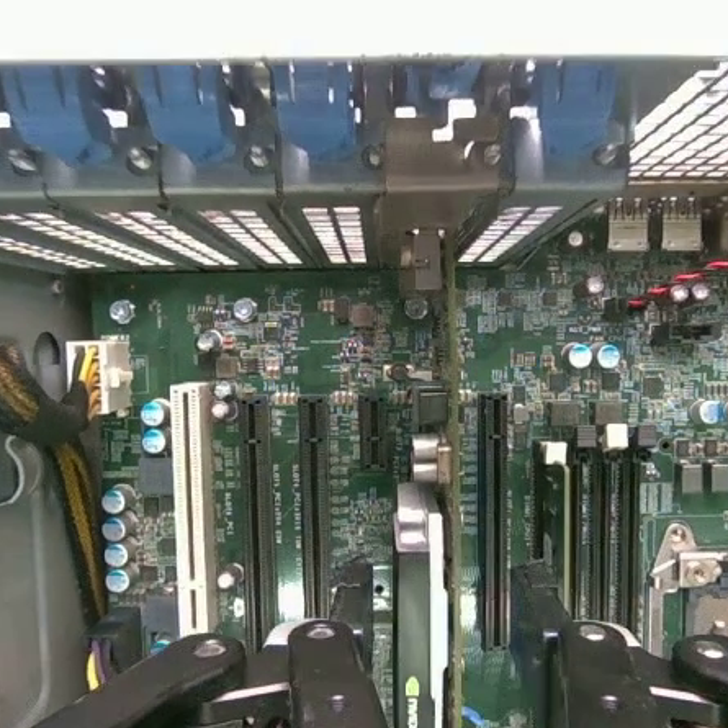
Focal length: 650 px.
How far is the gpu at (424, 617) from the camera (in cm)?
15.0
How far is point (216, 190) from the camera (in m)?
0.113
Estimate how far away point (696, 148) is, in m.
0.159
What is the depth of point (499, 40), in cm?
7.2
